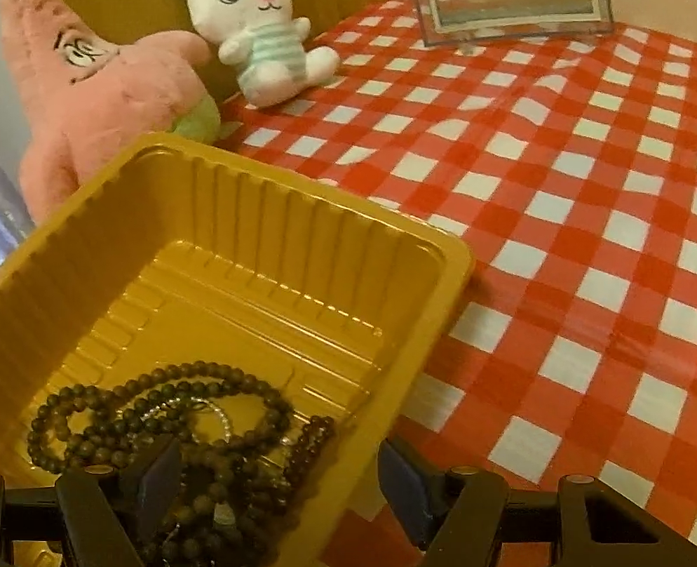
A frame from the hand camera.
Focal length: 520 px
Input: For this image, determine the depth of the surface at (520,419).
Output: 24.3 centimeters
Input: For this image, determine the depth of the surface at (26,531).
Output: 7.2 centimeters
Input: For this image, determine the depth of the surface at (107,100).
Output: 34.7 centimeters
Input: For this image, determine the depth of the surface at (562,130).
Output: 39.1 centimeters
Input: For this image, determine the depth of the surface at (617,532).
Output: 7.3 centimeters
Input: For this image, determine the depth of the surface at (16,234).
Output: 115.5 centimeters
